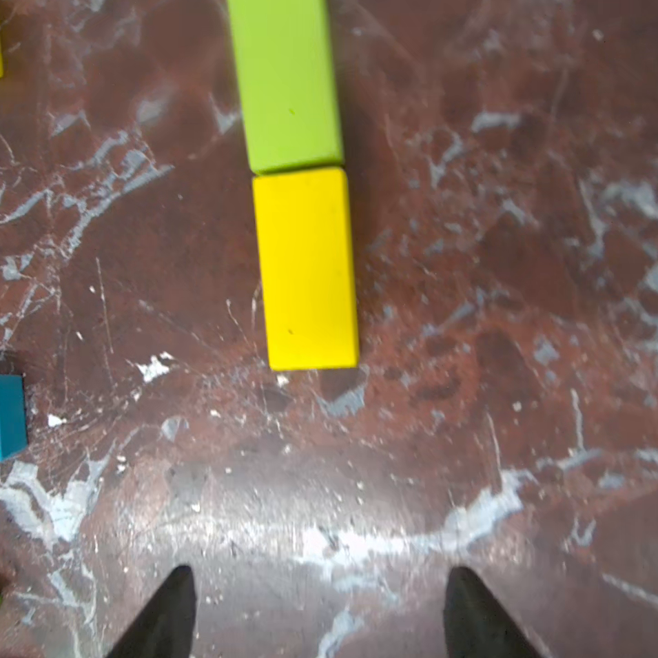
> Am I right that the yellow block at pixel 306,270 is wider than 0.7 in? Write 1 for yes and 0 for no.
1
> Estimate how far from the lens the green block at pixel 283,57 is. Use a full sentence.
The distance from the camera to the green block at pixel 283,57 comes out to 5.8 in.
